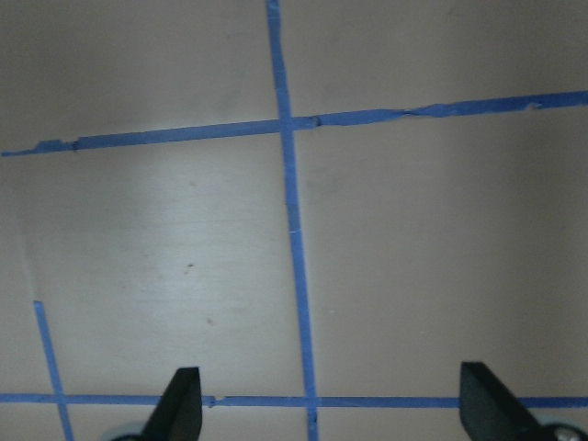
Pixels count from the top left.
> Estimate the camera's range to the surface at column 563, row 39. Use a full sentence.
The surface at column 563, row 39 has a depth from the camera of 11.5 in.
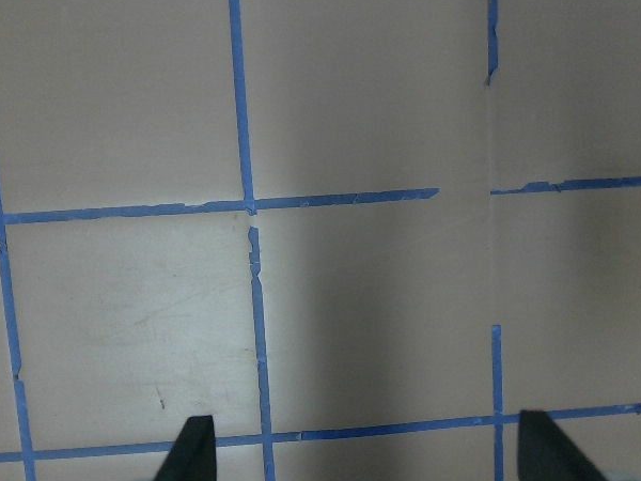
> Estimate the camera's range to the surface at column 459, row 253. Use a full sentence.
The surface at column 459, row 253 has a depth from the camera of 19.6 in.
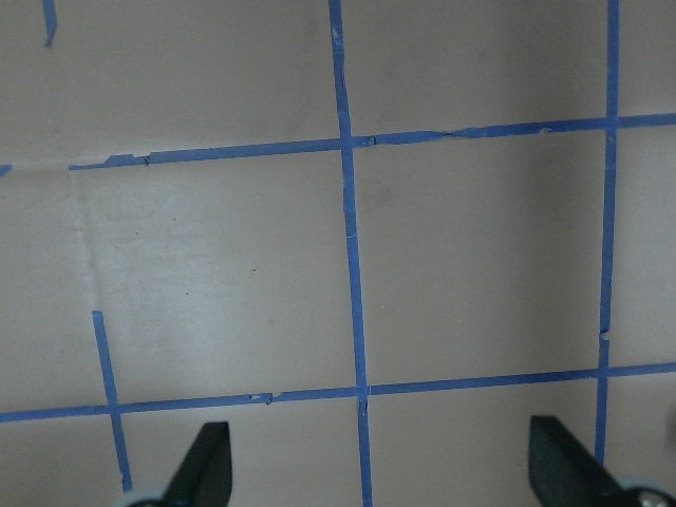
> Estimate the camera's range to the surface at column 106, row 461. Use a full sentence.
The surface at column 106, row 461 has a depth from the camera of 19.7 in.
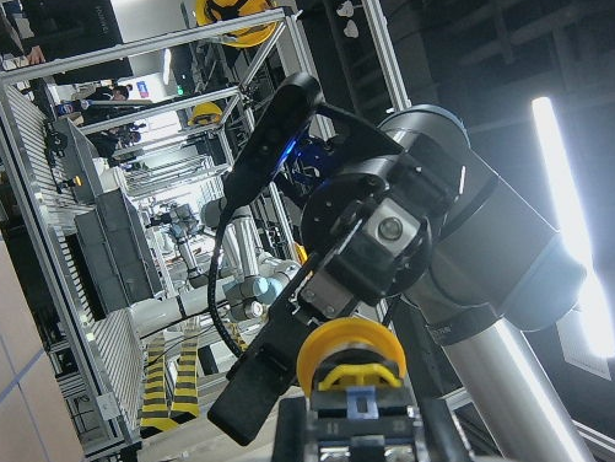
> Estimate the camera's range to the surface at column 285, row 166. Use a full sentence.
The surface at column 285, row 166 has a depth from the camera of 13.6 in.
